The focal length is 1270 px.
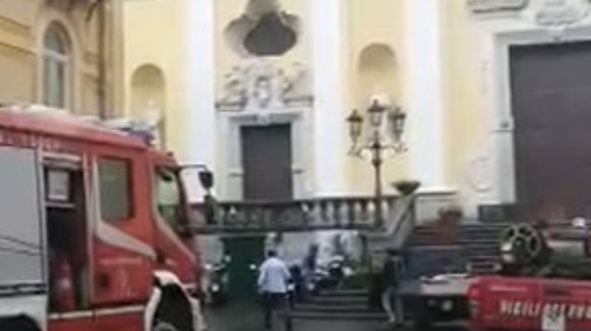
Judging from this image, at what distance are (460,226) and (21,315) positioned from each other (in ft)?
63.9

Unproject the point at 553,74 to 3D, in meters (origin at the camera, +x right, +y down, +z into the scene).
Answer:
(6.34, -2.25, 32.12)

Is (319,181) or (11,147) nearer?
(11,147)

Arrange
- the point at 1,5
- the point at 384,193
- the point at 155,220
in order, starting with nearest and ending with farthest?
the point at 155,220, the point at 1,5, the point at 384,193

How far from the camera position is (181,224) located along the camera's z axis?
45.3ft

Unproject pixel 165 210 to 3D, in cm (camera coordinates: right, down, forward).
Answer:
(-137, 47, 1340)

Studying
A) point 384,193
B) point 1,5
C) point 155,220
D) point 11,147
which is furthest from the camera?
point 384,193

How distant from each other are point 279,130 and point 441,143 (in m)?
4.31

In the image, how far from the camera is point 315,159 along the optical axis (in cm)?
3231

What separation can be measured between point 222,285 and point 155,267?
16386mm

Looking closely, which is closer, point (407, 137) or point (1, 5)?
point (1, 5)

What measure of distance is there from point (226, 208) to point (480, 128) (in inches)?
260

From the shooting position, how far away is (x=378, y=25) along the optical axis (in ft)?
108

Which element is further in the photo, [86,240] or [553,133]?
[553,133]

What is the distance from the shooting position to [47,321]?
10901mm

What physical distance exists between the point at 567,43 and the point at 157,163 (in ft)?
67.8

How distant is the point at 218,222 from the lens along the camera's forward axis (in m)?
30.0

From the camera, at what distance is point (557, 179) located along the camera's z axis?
31739 mm

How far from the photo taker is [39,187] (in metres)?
10.8

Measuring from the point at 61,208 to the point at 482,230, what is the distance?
18573 millimetres

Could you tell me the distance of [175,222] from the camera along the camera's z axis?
44.9ft

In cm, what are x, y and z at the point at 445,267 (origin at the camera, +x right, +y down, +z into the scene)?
(277, 189, 2390)

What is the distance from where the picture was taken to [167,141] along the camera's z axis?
110 ft
